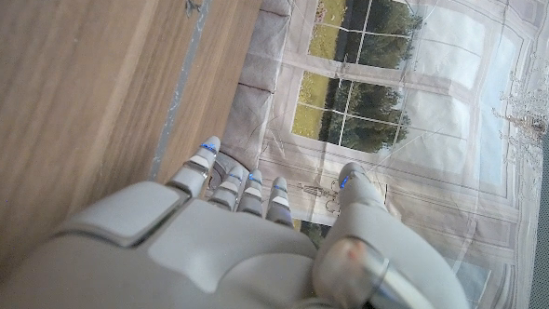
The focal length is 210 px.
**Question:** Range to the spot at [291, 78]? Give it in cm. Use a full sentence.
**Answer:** Relative to the camera, the spot at [291, 78] sits at a depth of 52.9 centimeters.

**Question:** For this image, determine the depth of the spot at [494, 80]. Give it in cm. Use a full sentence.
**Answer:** The spot at [494, 80] appears at a camera distance of 53.2 centimeters.

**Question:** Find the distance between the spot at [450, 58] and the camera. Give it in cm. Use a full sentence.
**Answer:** The depth of the spot at [450, 58] is 49.3 centimeters.

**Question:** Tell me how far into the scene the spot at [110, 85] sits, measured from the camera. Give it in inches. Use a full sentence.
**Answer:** The spot at [110, 85] sits 5.5 inches from the camera.

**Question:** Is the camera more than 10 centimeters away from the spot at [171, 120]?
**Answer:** Yes

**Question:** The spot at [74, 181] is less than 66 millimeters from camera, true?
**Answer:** No

